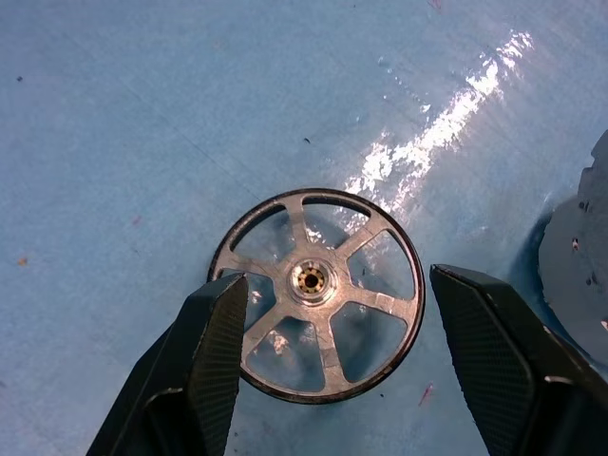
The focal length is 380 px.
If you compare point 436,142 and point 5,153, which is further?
point 436,142

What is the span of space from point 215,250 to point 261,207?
1.10 inches

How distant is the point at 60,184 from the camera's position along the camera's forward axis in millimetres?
151

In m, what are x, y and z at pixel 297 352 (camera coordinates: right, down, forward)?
(-0.003, 0.050, 0.151)

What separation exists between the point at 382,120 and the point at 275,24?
7.3 cm

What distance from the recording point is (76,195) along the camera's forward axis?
5.95 inches

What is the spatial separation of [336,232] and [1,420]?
0.141 meters

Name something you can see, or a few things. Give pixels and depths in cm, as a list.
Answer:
- spoked rotor (318, 291): 13.1 cm

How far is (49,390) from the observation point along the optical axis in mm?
132

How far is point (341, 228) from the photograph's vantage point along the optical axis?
0.170m

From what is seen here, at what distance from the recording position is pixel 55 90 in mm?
160

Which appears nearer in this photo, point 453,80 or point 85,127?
point 85,127

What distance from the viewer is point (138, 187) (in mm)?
157

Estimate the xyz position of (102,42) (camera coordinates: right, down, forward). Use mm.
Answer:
(-92, -85, 169)

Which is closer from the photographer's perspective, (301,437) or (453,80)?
(301,437)

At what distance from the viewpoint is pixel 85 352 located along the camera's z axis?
0.449 feet

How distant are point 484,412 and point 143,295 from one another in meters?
0.123

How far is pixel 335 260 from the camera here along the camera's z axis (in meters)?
0.136
